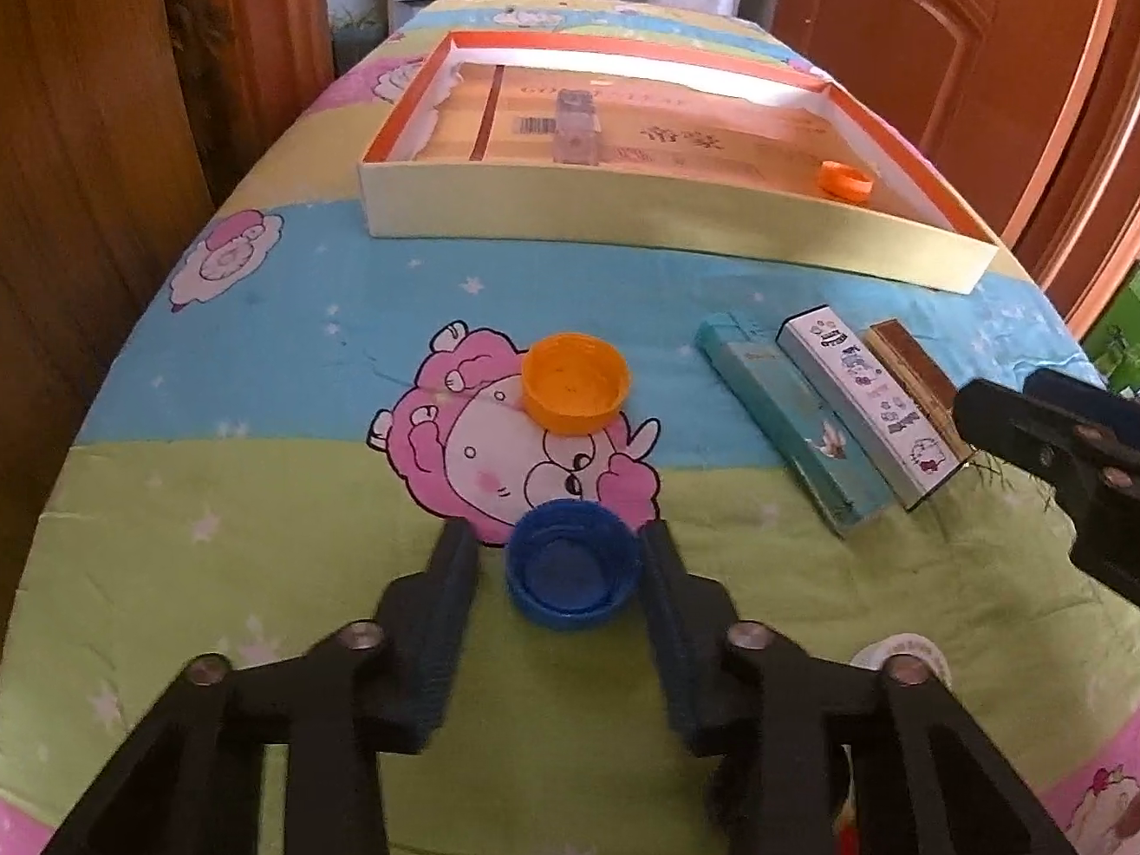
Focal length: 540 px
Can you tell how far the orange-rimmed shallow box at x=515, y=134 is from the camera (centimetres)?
26.1
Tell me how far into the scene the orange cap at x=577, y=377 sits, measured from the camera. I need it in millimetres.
152
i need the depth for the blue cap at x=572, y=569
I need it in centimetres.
11.9
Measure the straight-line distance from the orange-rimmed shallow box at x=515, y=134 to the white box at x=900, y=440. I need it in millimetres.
233
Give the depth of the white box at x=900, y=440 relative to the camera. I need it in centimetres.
14.4
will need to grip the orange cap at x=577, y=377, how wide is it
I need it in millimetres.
30
